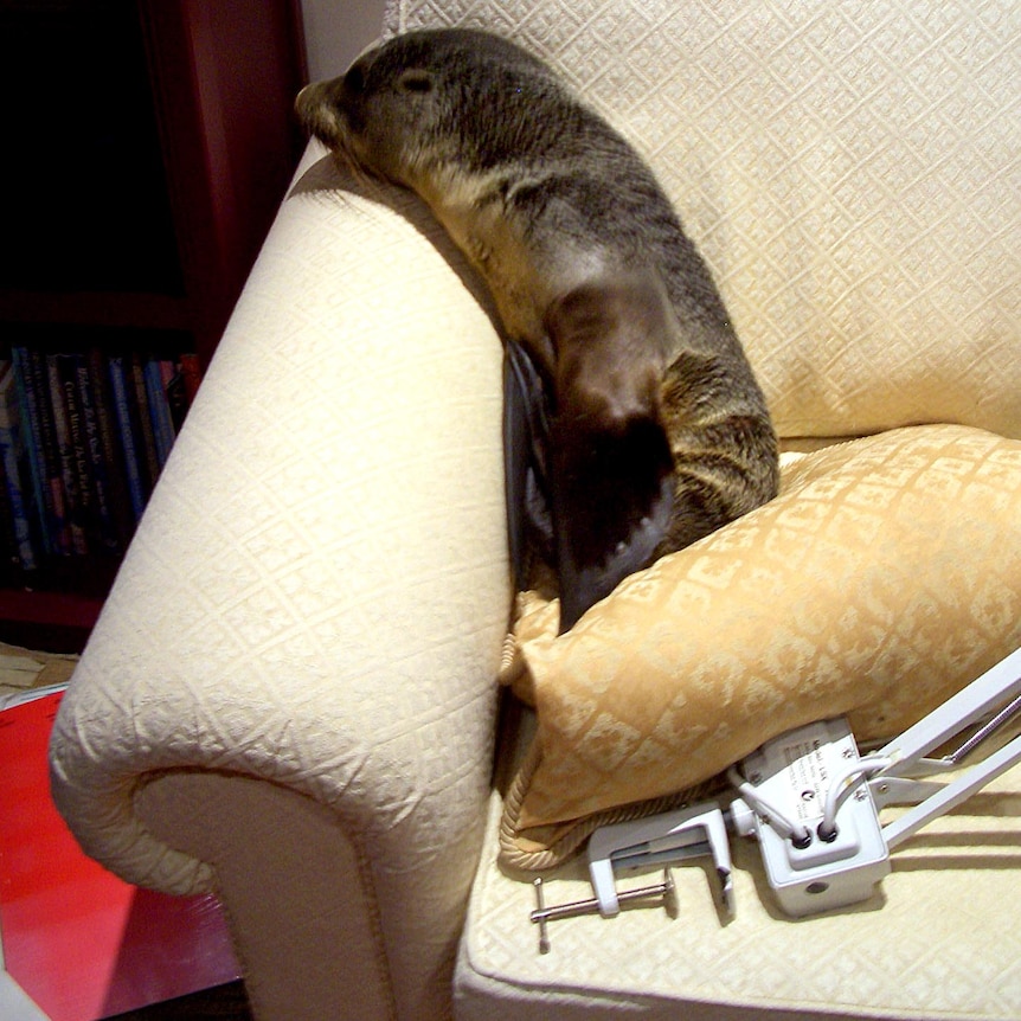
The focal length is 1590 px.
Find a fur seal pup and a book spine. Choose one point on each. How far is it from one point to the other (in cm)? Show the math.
Fur seal pup: at (571, 290), depth ≈ 125.8 cm
Book spine: at (34, 445), depth ≈ 175.3 cm
Offset in the image plane ≈ 58.1 cm
Depth offset = 175.3 - 125.8 = 49.5 cm
Distance = √(offset in the image plane² + depth offset²) = √(58.1² + 49.5²) = 76.3 cm
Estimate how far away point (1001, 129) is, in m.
1.350
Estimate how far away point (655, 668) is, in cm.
112.5
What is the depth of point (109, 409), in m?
1.741
